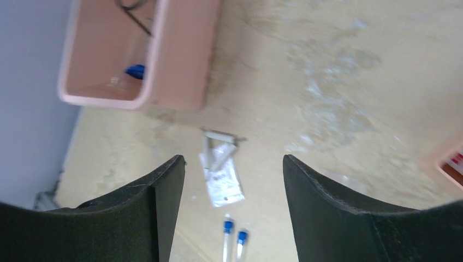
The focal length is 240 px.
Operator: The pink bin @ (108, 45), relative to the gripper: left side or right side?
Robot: left
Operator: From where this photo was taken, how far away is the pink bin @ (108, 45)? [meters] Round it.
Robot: 0.43 m
